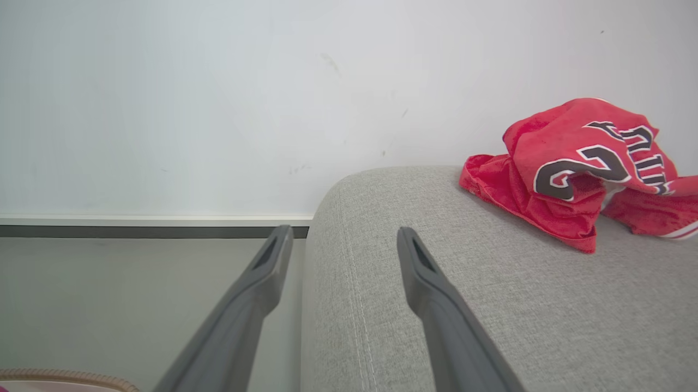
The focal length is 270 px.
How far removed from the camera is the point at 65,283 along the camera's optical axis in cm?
54.5

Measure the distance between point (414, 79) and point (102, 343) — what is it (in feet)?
2.501

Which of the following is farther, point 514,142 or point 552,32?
point 552,32

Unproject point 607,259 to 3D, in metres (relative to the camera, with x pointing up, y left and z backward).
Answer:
(-0.034, -0.205, -0.199)

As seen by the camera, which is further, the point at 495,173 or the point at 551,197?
the point at 495,173

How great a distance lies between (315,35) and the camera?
1.490 ft

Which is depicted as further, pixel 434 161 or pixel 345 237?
pixel 434 161

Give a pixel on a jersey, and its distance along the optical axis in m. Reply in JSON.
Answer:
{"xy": [578, 158], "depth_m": 0.190}

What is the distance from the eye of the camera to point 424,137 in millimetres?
586

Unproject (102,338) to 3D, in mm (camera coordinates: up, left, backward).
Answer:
(-226, 453, -466)

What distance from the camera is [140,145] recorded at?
53.4cm

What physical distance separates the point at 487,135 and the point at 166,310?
2.576 feet

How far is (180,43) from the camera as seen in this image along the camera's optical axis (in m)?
0.441

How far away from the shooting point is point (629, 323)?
6.18 inches

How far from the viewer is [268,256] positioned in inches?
3.54

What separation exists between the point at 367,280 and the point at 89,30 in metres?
0.611

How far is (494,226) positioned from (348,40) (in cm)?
41.5

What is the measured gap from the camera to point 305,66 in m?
0.482
